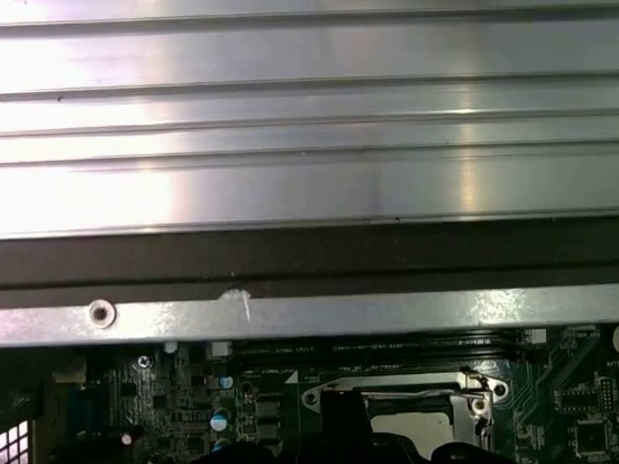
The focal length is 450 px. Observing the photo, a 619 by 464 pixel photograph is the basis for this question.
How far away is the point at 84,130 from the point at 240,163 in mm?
91

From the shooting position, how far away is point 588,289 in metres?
0.07

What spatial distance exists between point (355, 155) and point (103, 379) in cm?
17.6

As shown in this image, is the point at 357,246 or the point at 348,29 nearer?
the point at 357,246

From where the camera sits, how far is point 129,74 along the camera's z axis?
0.25m

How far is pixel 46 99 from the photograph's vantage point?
0.832 ft

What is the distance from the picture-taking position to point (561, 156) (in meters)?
0.25

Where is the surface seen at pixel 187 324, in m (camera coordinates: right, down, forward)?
(-0.021, 0.016, 0.075)

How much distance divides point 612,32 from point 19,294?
1.020 feet

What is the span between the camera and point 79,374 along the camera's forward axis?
196 mm

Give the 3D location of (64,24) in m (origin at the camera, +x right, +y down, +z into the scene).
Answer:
(-0.140, -0.119, 0.254)

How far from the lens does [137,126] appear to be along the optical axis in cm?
25.3

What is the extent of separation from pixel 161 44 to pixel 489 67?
18.8 cm

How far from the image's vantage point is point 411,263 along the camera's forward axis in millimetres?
74

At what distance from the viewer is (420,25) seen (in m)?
0.25

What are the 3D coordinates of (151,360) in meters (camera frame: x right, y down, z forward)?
(-0.078, 0.063, 0.220)

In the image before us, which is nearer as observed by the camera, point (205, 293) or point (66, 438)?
point (205, 293)

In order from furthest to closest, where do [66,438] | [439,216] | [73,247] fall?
[439,216] → [66,438] → [73,247]

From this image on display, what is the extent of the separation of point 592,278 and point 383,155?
18.4 cm

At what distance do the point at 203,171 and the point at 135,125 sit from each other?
0.05m

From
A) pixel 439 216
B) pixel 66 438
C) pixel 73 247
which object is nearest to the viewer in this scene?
pixel 73 247

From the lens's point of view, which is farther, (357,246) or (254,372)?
(254,372)

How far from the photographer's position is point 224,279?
0.247 ft
